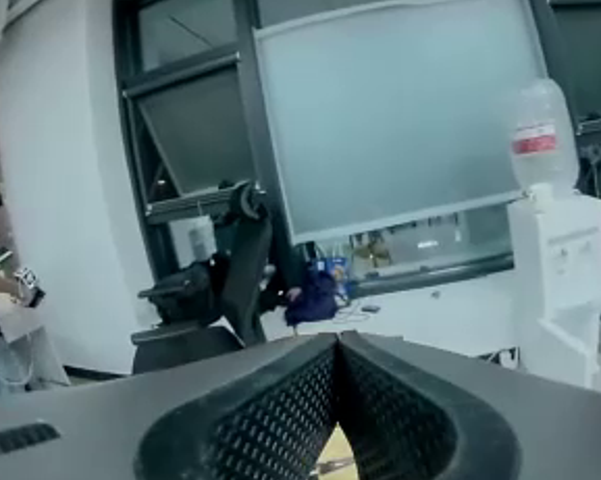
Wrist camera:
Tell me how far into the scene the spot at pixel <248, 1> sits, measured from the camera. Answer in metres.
1.48
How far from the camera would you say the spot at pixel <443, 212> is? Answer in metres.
1.62
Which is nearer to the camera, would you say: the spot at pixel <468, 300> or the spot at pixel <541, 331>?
spot at pixel <541, 331>
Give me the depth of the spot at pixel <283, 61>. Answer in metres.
1.56
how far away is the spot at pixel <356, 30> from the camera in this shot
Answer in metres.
1.43
